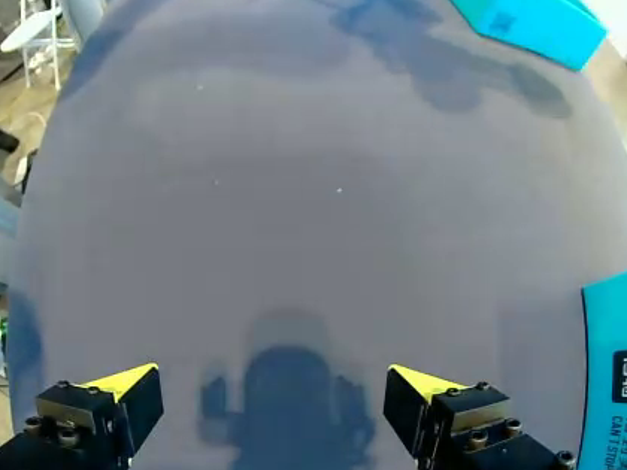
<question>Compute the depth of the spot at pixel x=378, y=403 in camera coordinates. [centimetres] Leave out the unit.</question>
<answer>21.8</answer>
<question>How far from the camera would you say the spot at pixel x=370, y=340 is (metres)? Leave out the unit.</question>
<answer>0.234</answer>
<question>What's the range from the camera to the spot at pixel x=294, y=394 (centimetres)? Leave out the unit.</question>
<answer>21.7</answer>
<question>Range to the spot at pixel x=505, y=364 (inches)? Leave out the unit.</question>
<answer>9.2</answer>
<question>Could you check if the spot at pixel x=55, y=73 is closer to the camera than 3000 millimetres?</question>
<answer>yes</answer>
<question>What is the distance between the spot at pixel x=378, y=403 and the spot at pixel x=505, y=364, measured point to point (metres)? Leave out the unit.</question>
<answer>0.128</answer>
